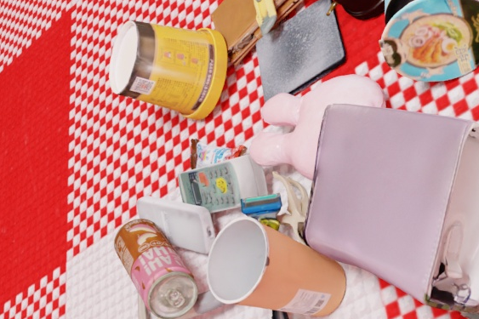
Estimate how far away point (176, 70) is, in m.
0.92
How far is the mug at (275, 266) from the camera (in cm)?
73.1
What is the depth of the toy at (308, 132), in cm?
81.9
